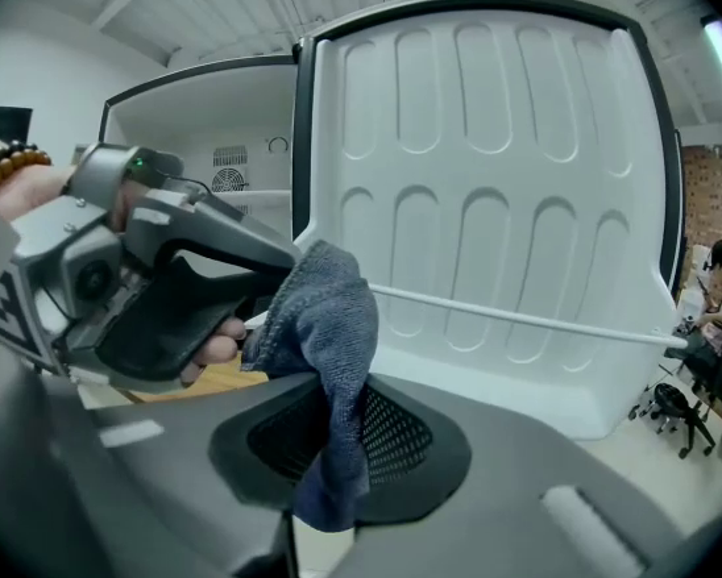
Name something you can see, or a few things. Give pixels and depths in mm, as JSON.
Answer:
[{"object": "grey cloth", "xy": [332, 317], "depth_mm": 92}]

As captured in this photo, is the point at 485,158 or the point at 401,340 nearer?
the point at 485,158

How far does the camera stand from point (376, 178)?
17.6cm

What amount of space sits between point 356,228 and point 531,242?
162 millimetres

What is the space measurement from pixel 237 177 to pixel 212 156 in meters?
0.10

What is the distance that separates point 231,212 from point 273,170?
0.41m

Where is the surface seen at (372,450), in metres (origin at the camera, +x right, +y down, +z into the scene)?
(0.007, 0.082, 0.087)

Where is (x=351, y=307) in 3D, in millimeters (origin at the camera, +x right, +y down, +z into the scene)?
(-5, 9, 95)

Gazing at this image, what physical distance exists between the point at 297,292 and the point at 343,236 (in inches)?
5.07

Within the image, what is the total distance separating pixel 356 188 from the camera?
0.19m

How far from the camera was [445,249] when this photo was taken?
169 millimetres

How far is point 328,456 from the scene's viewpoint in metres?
0.09

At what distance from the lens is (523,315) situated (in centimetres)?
15.3

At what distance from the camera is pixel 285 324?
94mm

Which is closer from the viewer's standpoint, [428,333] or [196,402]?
[196,402]

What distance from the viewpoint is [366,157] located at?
0.17 m

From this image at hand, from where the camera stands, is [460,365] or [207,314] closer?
[207,314]

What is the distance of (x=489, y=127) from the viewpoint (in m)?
0.12
